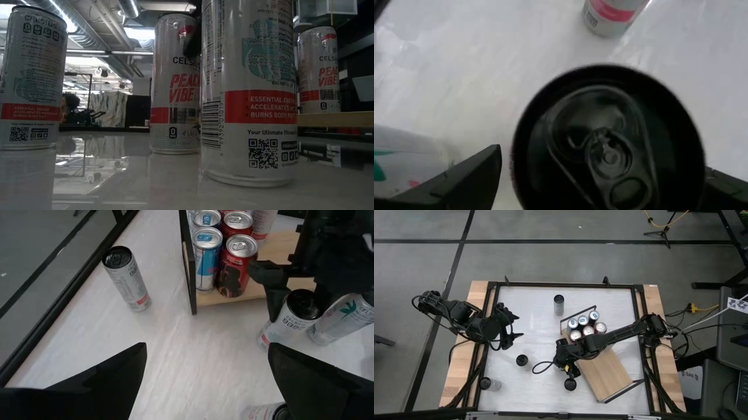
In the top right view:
Viewed through the wrist-mounted camera, the black-topped can at pixel (x=608, y=153) is displaced vertically from the gripper's boresight by 0.9 inches up.
